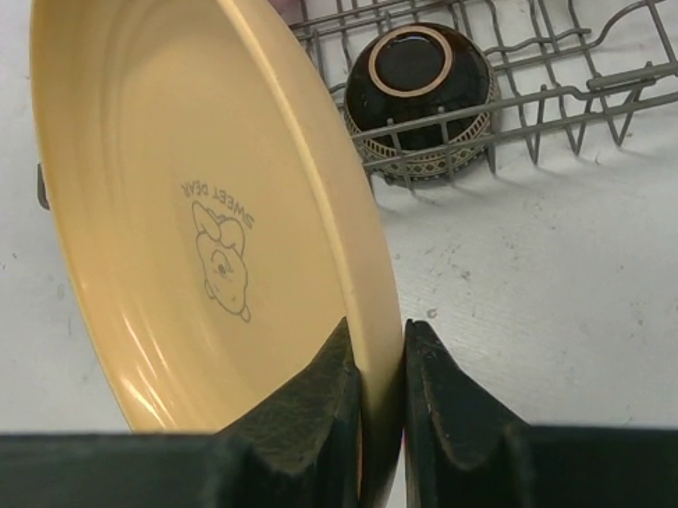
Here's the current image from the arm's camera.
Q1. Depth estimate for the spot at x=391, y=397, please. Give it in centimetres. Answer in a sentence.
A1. From where the picture was taken, the spot at x=391, y=397 is about 11.7 centimetres away.

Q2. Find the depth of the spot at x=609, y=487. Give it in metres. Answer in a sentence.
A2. Relative to the camera, the spot at x=609, y=487 sits at a depth of 0.031 metres.

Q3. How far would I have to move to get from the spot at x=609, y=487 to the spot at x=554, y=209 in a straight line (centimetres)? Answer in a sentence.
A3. The actual distance between the spot at x=609, y=487 and the spot at x=554, y=209 is close to 39.0 centimetres.

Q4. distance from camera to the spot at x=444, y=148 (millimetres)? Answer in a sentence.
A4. From the lens, the spot at x=444, y=148 is about 375 millimetres away.

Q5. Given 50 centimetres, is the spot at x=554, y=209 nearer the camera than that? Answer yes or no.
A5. Yes.

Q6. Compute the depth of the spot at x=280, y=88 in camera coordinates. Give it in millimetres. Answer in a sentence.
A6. Measured from the camera, the spot at x=280, y=88 is 108 millimetres away.

